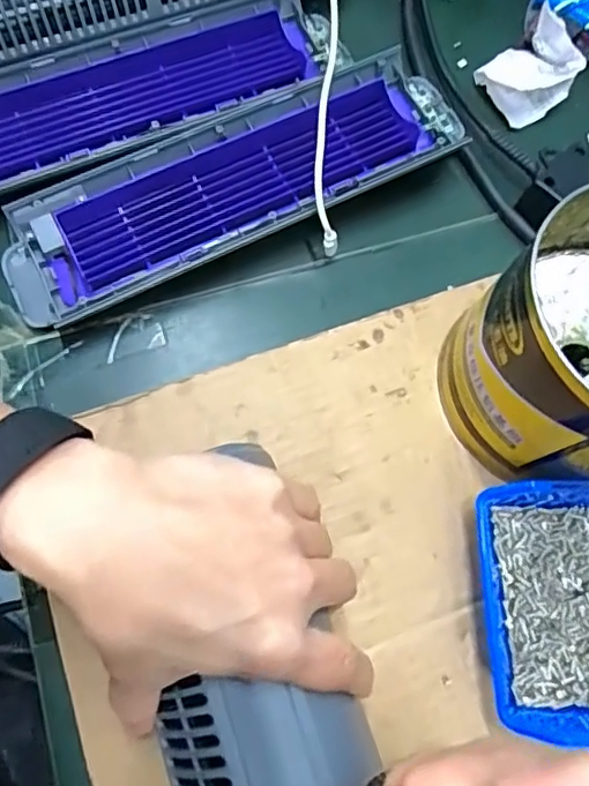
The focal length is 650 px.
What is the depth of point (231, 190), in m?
0.385
